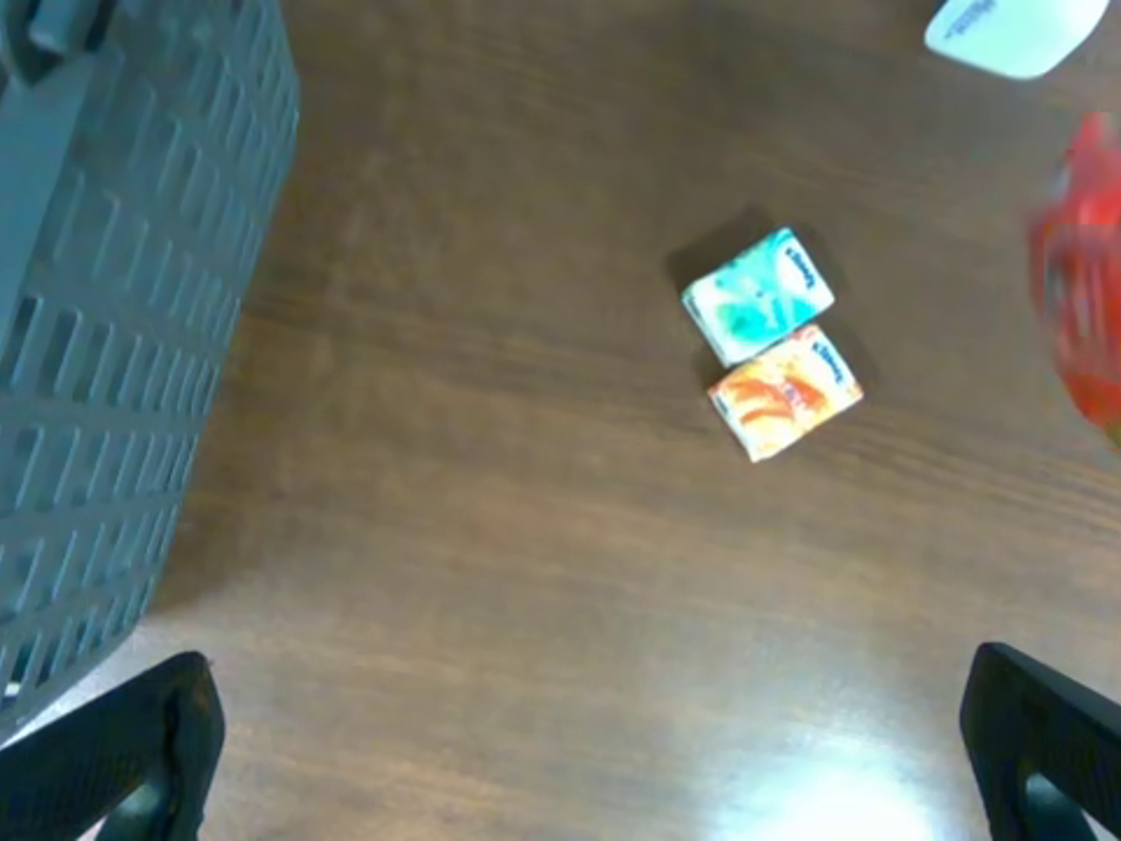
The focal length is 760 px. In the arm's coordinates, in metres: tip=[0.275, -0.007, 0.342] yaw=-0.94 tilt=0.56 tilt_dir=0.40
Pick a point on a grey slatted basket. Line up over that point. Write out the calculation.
Grey slatted basket: at (59, 384)
Going straight down, the gripper lands at: (513, 530)
Gap right in the picture ≈ -0.149 m
Gap up in the picture ≈ 0.057 m
Picture right, in the arm's axes = (cos(yaw), sin(yaw)) = (cos(-0.94), sin(-0.94)) = (0.590, -0.808)
Picture up, in the arm's axes = (-sin(yaw), cos(yaw)) = (0.808, 0.590)
Move = gap right × picture right + gap up × picture up = -0.149 × (0.590, -0.808) + 0.057 × (0.808, 0.590) = (-0.042, 0.154) m
New position = tip + move = (0.275, -0.007) + (-0.042, 0.154) = (0.233, 0.147) m
Distance to move = √((-0.042)² + 0.154²) = 0.160 m
Already lined up (within 0.02 m)? 0.160 ≥ 0.02, so no
